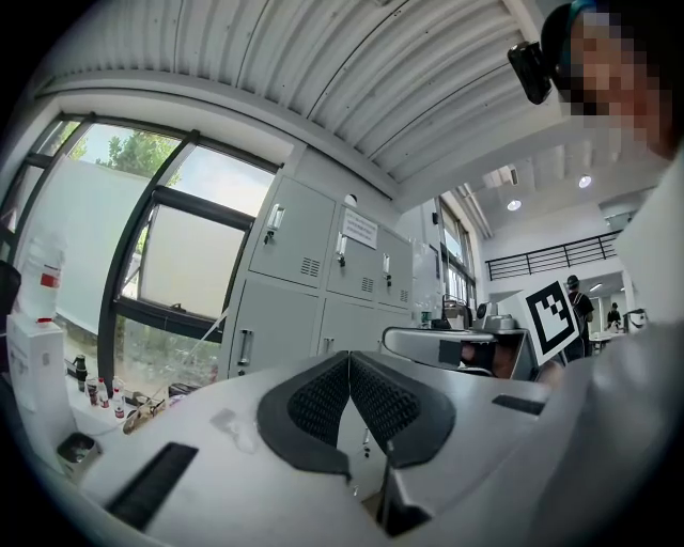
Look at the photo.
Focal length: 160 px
**How far is the spot at pixel <205, 353> from where the picture was taken?**
Around 91.6 cm

**In this picture, how far from the camera is the spot at pixel <252, 161>?**
Around 119.9 cm

**In this picture, how far from the camera is the spot at pixel <389, 190>?**
Around 164.8 cm

**Depth estimate for the spot at pixel <323, 133>, please.**
Around 118.4 cm

**How far from the spot at pixel <252, 161> is the spot at pixel <389, 190>?**
Around 142.4 cm

**What is the distance between the camera and the spot at pixel <345, 181>?**
Around 141.7 cm

